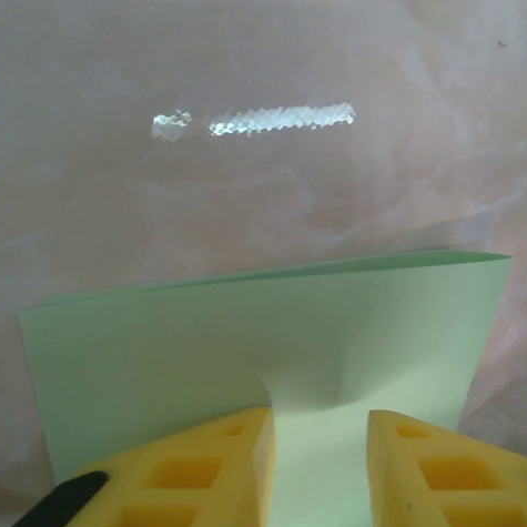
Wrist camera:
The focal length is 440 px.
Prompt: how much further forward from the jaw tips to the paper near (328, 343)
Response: approximately 0.008m

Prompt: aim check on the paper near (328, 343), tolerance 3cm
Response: yes

